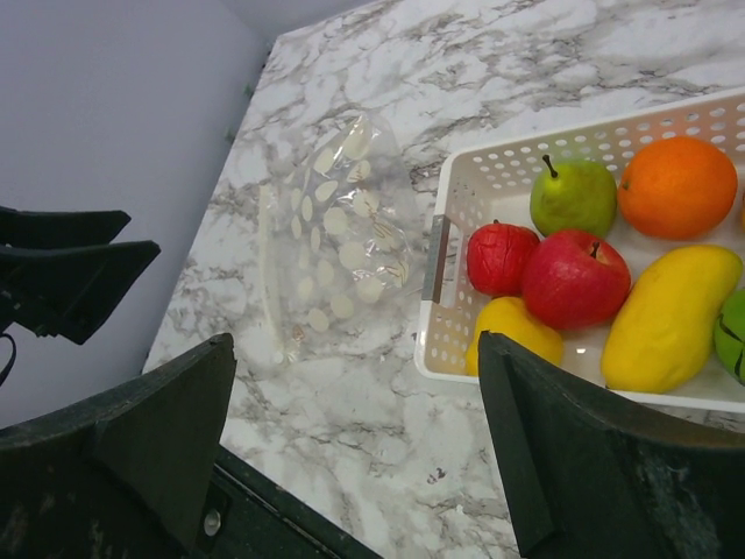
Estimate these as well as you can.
If the green fruit located at [573, 197] were pushed a little toward the left edge of the frame, would it get farther from the centre? no
Would panning the wrist camera slightly left bring the green fruit located at [573, 197] nearer the image centre? no
Which is nearer to bumping into the bottom border of the picture: the food located at [679, 185] or the red apple located at [575, 278]? the red apple
